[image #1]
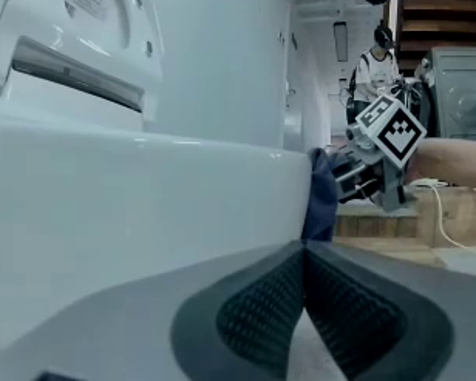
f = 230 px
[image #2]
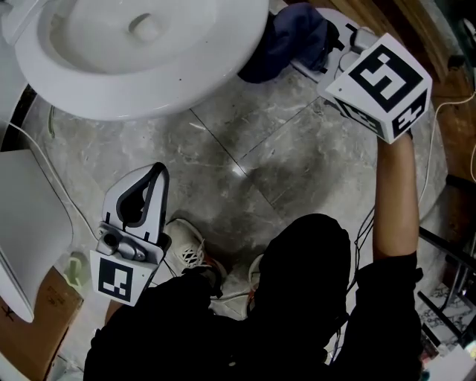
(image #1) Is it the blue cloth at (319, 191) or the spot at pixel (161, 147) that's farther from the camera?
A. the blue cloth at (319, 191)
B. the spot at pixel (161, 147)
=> A
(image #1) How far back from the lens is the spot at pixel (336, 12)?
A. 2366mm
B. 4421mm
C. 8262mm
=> A
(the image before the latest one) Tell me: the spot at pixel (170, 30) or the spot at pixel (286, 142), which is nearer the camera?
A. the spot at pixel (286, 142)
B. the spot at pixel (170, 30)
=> B
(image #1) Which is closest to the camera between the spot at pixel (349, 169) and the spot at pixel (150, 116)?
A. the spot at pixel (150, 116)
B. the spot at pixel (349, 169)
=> B
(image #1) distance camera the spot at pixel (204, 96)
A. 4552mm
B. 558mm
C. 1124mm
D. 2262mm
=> C
